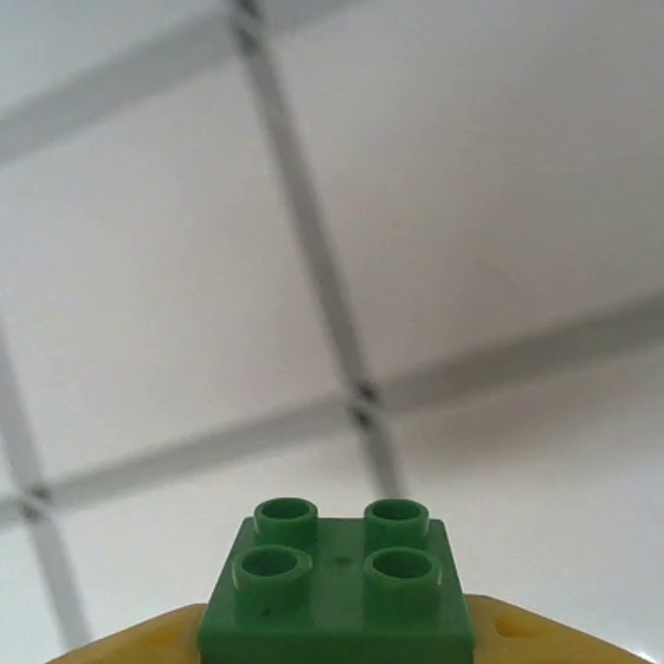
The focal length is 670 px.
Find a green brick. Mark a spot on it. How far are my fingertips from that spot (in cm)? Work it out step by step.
Where the fingertips would meet: pixel (333, 642), depth ≈ 9.3 cm
Green brick: pixel (337, 637), depth ≈ 6.5 cm
Ahead = object depth - fingertip depth = 6.5 - 9.3 = -2.8 cm
Right of the fingertips ≈ 0.0 cm
Down from the fingertips ≈ -1.1 cm
Straight-line distance = sqrt(ahead^2 + right^2 + down^2) = sqrt((-2.8)^2 + 0.0^2 + (-1.1)^2) = 3.0 cm
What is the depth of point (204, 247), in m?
0.17
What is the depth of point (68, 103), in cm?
17.8
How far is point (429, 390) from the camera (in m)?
0.16
